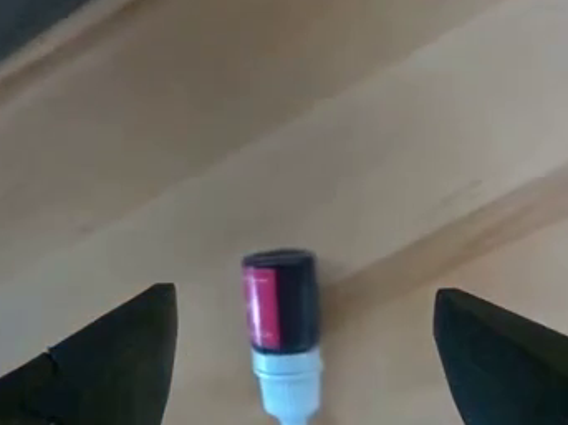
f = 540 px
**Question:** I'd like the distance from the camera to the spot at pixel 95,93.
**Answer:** around 145 mm

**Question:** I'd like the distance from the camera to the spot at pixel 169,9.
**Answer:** around 142 mm

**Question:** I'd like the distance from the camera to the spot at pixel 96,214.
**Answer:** around 148 mm

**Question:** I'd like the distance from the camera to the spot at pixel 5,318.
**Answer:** around 151 mm

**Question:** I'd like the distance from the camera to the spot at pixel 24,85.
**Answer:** around 146 mm

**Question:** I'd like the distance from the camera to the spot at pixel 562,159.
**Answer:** around 141 mm

